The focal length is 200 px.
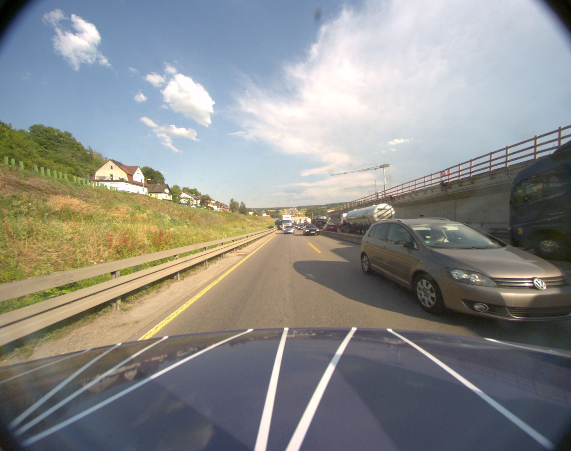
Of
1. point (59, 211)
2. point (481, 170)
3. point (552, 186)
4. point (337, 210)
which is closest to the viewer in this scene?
point (552, 186)

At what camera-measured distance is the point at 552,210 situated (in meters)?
6.62

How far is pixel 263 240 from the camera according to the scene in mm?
20394

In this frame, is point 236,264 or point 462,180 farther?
point 462,180

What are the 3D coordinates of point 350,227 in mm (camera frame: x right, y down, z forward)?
(9281, -26, 28943)

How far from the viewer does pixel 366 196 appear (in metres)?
39.0

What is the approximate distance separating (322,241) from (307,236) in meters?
6.93

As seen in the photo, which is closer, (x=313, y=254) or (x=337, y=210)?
(x=313, y=254)

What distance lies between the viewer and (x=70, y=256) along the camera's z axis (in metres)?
5.60

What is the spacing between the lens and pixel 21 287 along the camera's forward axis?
14.9 ft

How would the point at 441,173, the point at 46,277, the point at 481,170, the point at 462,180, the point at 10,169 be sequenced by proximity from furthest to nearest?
the point at 441,173
the point at 462,180
the point at 481,170
the point at 10,169
the point at 46,277

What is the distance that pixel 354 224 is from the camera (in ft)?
88.7

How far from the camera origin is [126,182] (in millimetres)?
56574

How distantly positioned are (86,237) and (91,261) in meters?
0.95

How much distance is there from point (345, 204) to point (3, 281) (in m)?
54.8

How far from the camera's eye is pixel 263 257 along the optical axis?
33.6 feet

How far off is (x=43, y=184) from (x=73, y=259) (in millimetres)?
12411

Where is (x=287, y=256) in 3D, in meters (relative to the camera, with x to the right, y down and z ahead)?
(0.06, 1.50, 10.35)

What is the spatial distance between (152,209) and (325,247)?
848 inches

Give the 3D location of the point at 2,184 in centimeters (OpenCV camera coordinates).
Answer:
(-1356, -205, 956)

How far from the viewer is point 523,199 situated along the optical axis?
748cm

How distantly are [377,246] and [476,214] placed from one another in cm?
1908
